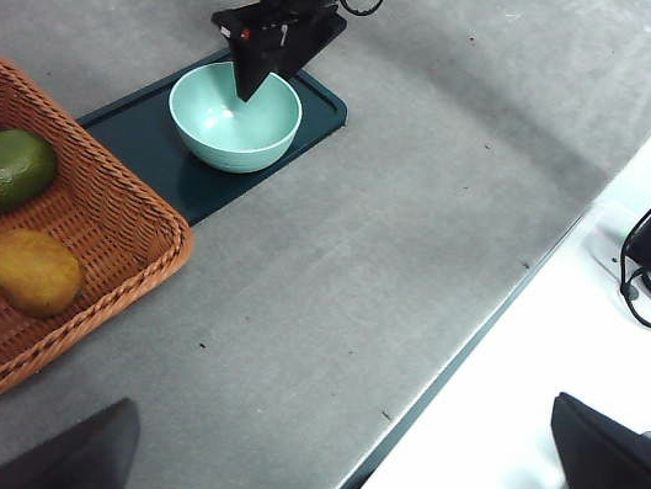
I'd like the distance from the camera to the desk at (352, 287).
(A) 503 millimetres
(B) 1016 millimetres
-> A
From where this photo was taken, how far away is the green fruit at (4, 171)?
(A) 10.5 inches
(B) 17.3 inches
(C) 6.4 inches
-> B
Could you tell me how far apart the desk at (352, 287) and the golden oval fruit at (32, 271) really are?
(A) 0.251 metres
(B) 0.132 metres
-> A
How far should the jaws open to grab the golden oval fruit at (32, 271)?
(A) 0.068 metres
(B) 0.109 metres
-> A
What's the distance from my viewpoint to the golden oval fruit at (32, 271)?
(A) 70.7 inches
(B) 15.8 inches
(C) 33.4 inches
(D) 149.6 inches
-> B
